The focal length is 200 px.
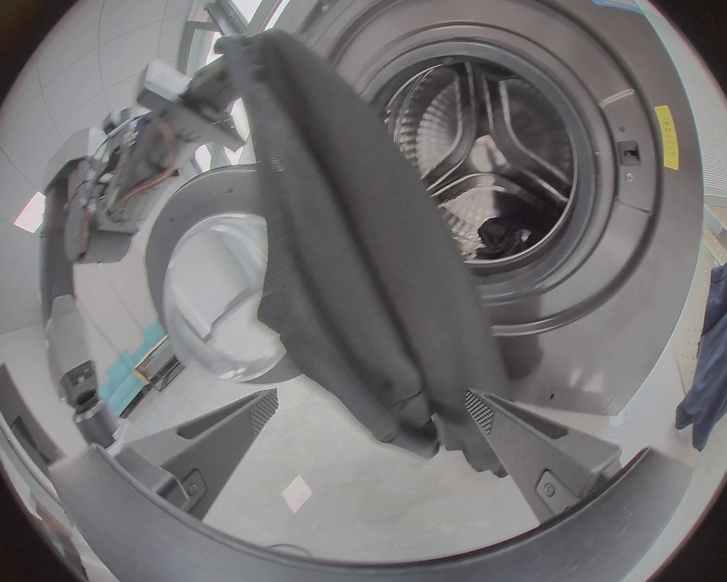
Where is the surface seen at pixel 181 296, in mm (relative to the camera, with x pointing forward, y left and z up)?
(309, 352, -10)

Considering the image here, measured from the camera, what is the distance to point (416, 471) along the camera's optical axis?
13.16 inches

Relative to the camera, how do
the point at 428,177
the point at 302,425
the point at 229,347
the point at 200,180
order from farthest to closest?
the point at 302,425
the point at 428,177
the point at 229,347
the point at 200,180

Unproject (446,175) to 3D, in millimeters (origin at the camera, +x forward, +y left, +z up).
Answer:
(434, -205, 288)

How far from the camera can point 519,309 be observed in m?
0.229

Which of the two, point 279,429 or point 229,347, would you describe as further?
point 279,429

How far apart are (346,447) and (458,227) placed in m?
0.676

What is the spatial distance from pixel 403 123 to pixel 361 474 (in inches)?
34.24

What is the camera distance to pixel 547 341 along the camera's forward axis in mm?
220

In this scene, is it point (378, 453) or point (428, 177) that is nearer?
point (378, 453)

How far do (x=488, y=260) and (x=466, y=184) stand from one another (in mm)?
240

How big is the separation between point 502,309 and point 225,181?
46.7 cm

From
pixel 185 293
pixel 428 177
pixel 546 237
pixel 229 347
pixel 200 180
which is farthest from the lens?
pixel 428 177

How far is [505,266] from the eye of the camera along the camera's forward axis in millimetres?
269

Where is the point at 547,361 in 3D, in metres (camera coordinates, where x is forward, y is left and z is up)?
(0.235, -0.289, -0.112)

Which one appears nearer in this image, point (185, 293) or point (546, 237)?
point (546, 237)

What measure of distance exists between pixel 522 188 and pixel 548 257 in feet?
0.940

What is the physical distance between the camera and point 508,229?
31.8cm

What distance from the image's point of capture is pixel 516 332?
250 millimetres

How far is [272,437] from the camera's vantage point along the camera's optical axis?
576 millimetres

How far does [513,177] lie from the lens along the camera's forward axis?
33.5 cm

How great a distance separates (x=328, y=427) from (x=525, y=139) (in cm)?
88.1

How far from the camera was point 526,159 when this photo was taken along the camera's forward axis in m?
0.293
